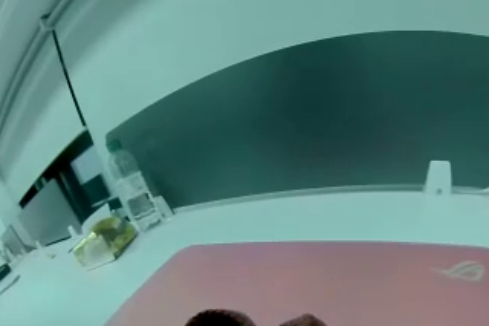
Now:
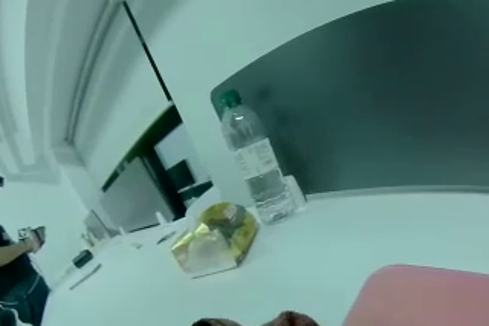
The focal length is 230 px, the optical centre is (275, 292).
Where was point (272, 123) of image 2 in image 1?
[146, 159]
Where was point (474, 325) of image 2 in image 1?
[210, 267]
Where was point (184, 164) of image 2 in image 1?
[99, 179]
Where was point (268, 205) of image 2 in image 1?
[142, 218]
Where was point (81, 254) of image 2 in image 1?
[0, 269]
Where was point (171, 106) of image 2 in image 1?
[85, 131]
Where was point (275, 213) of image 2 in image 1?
[149, 223]
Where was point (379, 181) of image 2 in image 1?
[214, 197]
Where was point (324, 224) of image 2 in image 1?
[174, 228]
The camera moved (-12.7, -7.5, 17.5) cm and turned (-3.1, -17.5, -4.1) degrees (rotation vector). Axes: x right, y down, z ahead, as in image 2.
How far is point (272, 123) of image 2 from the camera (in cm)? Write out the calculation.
Match in image 1: (146, 159)
Lens distortion: too large to triangulate
Depth ≈ 33.2 cm
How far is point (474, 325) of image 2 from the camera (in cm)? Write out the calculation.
Match in image 1: (210, 267)
Lens distortion: too large to triangulate
Depth ≈ 13.1 cm
